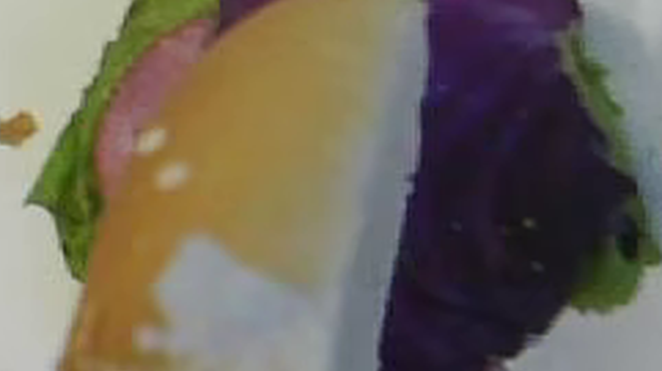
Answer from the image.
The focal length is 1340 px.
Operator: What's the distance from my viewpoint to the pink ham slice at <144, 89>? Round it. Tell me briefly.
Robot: Estimated at 25 cm.
